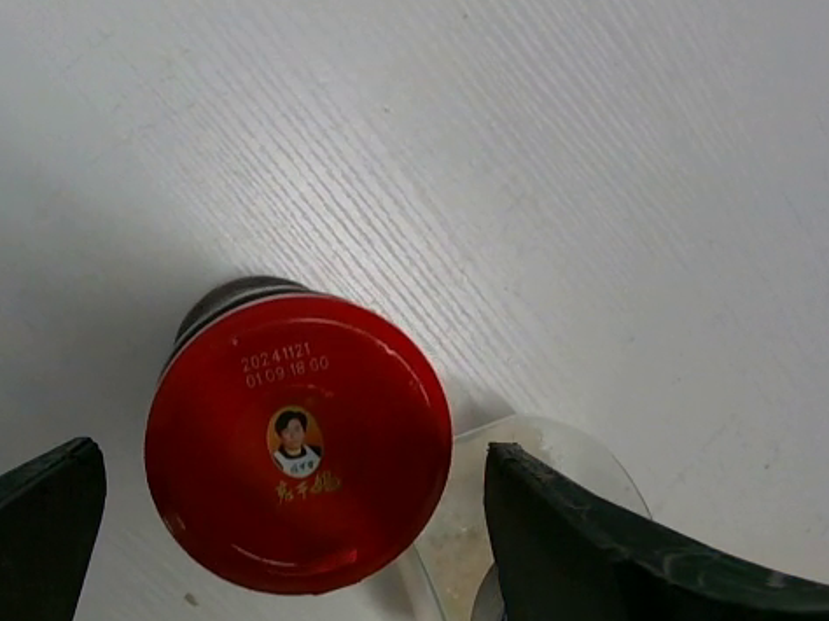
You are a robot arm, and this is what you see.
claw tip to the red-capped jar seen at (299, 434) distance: 9mm
